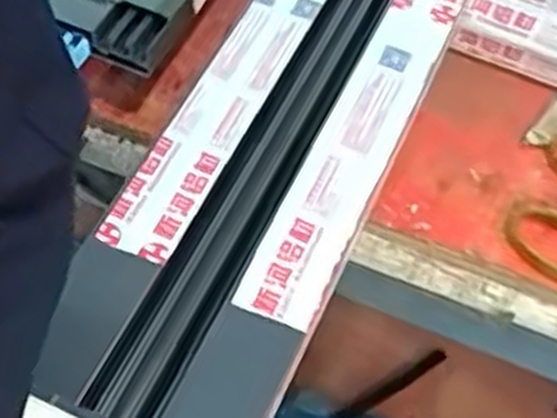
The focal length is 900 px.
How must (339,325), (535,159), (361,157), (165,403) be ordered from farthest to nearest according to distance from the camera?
(339,325) > (535,159) > (361,157) > (165,403)

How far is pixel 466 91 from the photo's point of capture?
0.66 meters

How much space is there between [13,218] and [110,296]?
0.16 meters

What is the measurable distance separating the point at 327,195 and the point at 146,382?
0.15 metres

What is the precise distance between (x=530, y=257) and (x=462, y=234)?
0.149 feet

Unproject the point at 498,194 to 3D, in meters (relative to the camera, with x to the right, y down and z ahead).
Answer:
(0.150, -0.011, 0.621)

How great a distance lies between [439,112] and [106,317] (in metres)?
0.29

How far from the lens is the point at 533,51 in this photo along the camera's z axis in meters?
0.65

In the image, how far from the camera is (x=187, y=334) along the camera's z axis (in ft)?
1.60

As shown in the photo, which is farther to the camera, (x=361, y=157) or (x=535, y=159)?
(x=535, y=159)

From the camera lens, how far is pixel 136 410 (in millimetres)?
459

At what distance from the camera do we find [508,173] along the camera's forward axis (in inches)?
24.77

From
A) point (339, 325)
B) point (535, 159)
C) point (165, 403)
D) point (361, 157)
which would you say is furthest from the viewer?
point (339, 325)

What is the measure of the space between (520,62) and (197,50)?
0.24 m

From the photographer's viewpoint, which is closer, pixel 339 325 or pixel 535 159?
pixel 535 159

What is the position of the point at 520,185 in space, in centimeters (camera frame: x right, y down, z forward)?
(16.7, -1.7, 62.5)

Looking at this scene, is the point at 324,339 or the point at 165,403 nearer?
the point at 165,403

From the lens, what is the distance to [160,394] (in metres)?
0.47

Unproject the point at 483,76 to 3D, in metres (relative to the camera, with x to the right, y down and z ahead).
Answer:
(0.155, -0.101, 0.680)

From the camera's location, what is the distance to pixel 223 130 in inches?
22.18

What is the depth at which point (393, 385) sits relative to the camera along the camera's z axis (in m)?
0.85

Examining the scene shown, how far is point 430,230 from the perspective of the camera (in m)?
0.60

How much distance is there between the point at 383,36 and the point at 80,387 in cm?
30.5
